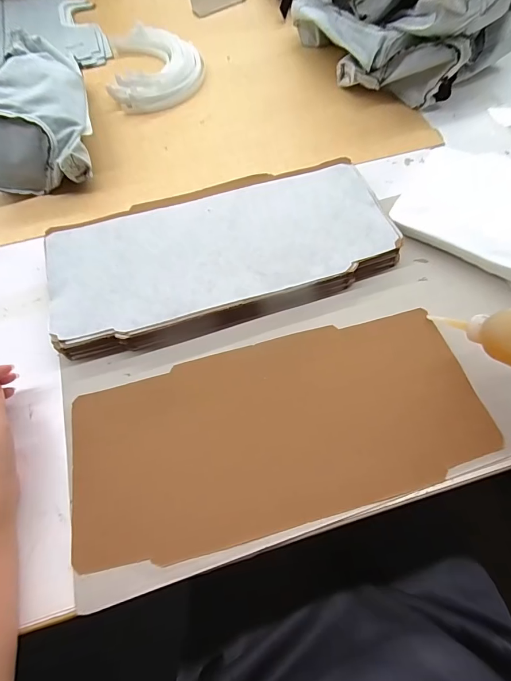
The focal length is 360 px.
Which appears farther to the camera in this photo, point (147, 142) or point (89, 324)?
point (147, 142)

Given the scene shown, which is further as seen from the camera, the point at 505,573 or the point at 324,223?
the point at 505,573

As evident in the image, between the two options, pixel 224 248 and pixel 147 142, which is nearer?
pixel 224 248

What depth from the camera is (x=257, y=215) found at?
18.68 inches

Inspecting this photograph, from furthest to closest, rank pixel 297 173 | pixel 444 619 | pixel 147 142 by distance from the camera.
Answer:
1. pixel 147 142
2. pixel 297 173
3. pixel 444 619

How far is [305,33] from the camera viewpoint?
68.4 cm

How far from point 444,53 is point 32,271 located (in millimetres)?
676

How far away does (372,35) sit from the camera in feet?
1.823

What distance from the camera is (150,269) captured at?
0.446 meters

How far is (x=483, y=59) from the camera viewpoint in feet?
1.960

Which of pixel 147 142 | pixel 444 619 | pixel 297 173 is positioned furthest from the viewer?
pixel 147 142

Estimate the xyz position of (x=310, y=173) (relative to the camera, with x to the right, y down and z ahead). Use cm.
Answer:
(7.7, -23.5, 50.4)

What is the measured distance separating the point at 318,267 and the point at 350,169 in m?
0.172

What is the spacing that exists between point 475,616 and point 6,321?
657 mm

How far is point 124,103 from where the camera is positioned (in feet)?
2.013

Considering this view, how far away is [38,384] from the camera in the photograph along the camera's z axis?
41.8 cm

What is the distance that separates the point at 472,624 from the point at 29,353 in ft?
1.933

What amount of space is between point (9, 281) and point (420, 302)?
0.530m

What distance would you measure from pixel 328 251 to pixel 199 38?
611mm

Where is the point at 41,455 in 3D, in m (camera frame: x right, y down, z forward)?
(-0.226, 0.121, 0.378)

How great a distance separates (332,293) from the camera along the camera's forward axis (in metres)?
0.448

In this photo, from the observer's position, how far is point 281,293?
42.7cm

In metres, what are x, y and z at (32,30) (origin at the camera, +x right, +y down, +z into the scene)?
(-0.458, -0.637, 0.735)
